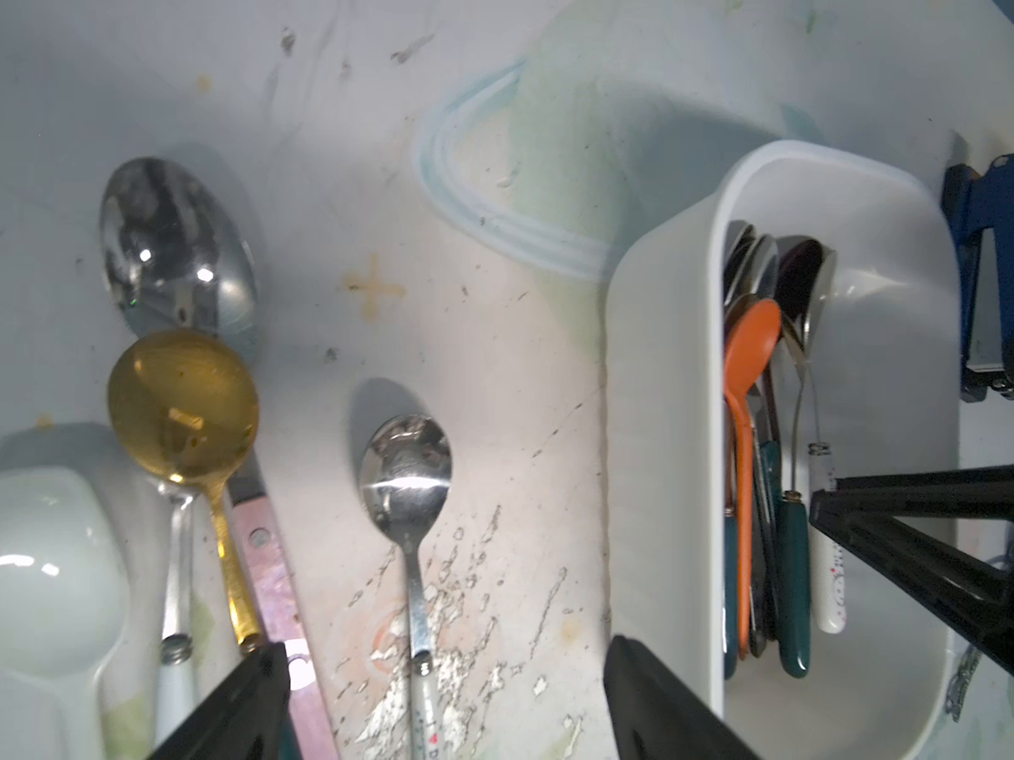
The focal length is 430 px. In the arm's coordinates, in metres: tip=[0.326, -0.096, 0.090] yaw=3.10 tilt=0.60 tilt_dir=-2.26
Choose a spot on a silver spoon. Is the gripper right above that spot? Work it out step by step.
Silver spoon: pixel (407, 457)
Where the gripper would land: (371, 538)
Offset right in the picture ~ 0.008 m
Offset up in the picture ~ 0.031 m
Picture right, in the arm's axes = (cos(yaw), sin(yaw)) = (cos(3.10), sin(3.10)) = (-0.999, 0.042)
Picture up, in the arm's axes = (-sin(yaw), cos(yaw)) = (-0.042, -0.999)
Move = offset right * picture right + offset up * picture up = 0.008 * (-0.999, 0.042) + 0.031 * (-0.042, -0.999) = (-0.009, -0.031) m
New position = tip + move = (0.326, -0.096) + (-0.009, -0.031) = (0.317, -0.127) m
Length of the move = sqrt((-0.009)**2 + (-0.031)**2) = 0.032 m
Lined up (within 0.02 m)? 0.032 >= 0.02, so no
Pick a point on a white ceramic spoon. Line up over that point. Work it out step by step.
White ceramic spoon: pixel (26, 534)
Where the gripper would land: (371, 538)
Offset right in the picture ~ -0.100 m
Offset up in the picture ~ 0.017 m
Picture right, in the arm's axes = (cos(yaw), sin(yaw)) = (cos(3.10), sin(3.10)) = (-0.999, 0.042)
Picture up, in the arm's axes = (-sin(yaw), cos(yaw)) = (-0.042, -0.999)
Move = offset right * picture right + offset up * picture up = -0.100 * (-0.999, 0.042) + 0.017 * (-0.042, -0.999) = (0.099, -0.021) m
New position = tip + move = (0.326, -0.096) + (0.099, -0.021) = (0.425, -0.117) m
Length of the move = sqrt(0.099**2 + (-0.021)**2) = 0.101 m
Lined up before the move (within 0.02 m)? 0.101 >= 0.02, so no
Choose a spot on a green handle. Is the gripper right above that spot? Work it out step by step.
Green handle: pixel (791, 513)
Where the gripper would land: (371, 538)
Offset right in the picture ~ 0.216 m
Offset up in the picture ~ -0.005 m (as if seen from straight overhead; perspective puts the point's pixel above the landing spot)
Picture right, in the arm's axes = (cos(yaw), sin(yaw)) = (cos(3.10), sin(3.10)) = (-0.999, 0.042)
Picture up, in the arm's axes = (-sin(yaw), cos(yaw)) = (-0.042, -0.999)
Move = offset right * picture right + offset up * picture up = 0.216 * (-0.999, 0.042) + (-0.005) * (-0.042, -0.999) = (-0.216, 0.014) m
New position = tip + move = (0.326, -0.096) + (-0.216, 0.014) = (0.110, -0.082) m
Length of the move = sqrt((-0.216)**2 + 0.014**2) = 0.216 m
Lined up (within 0.02 m)? 0.216 >= 0.02, so no
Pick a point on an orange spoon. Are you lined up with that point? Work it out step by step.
Orange spoon: pixel (758, 328)
Where the gripper would land: (371, 538)
Offset right in the picture ~ 0.175 m
Offset up in the picture ~ 0.082 m
Picture right, in the arm's axes = (cos(yaw), sin(yaw)) = (cos(3.10), sin(3.10)) = (-0.999, 0.042)
Picture up, in the arm's axes = (-sin(yaw), cos(yaw)) = (-0.042, -0.999)
Move = offset right * picture right + offset up * picture up = 0.175 * (-0.999, 0.042) + 0.082 * (-0.042, -0.999) = (-0.178, -0.075) m
New position = tip + move = (0.326, -0.096) + (-0.178, -0.075) = (0.148, -0.171) m
Length of the move = sqrt((-0.178)**2 + (-0.075)**2) = 0.193 m
Lined up (within 0.02 m)? 0.193 >= 0.02, so no
